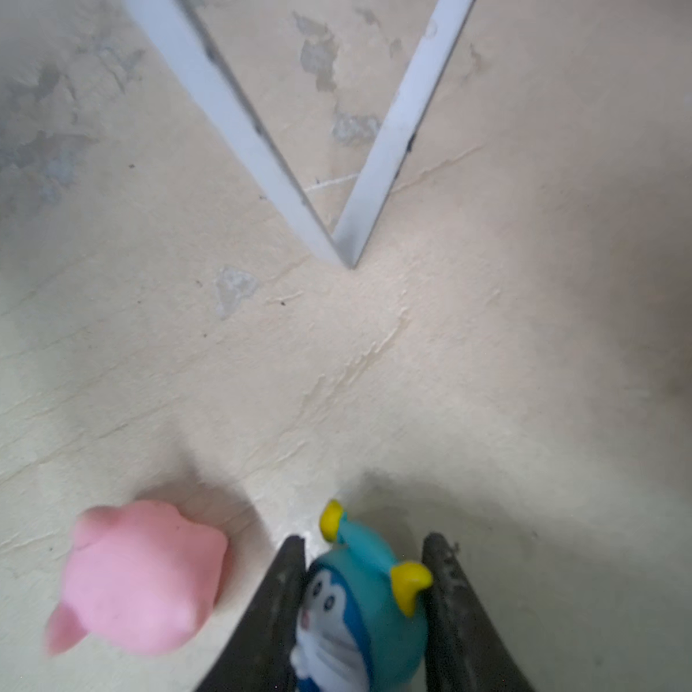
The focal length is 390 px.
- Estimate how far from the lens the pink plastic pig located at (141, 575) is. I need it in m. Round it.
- I'd say 0.10 m.
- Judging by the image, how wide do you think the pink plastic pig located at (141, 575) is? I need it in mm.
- Maybe 40 mm.
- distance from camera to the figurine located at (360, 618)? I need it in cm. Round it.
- It's 8 cm away.
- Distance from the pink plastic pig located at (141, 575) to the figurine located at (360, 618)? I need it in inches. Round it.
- Looks like 2 in.
